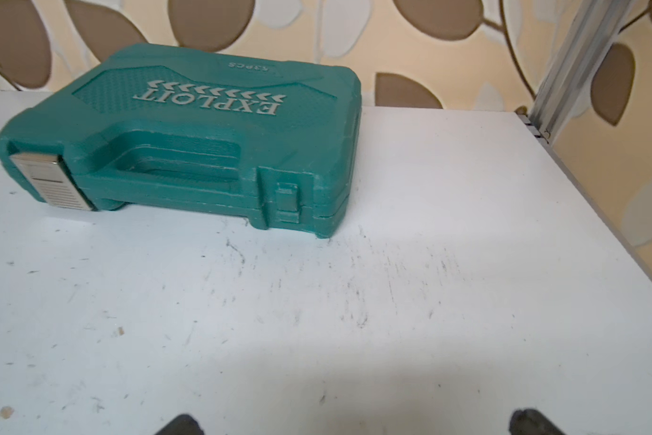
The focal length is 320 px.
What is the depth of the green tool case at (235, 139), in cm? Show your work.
Actual size: about 24.6 cm
Edge pixels: (17, 114), (354, 154)
Size in the image = sqrt((354 - 17)^2 + (154 - 114)^2) = 339 px
Depth = focal length * actual size / size in the image = 320 * 24.6 / 339 = 23.2 cm
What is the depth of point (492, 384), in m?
0.188
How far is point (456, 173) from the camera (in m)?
0.328
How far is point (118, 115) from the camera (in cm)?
24.4
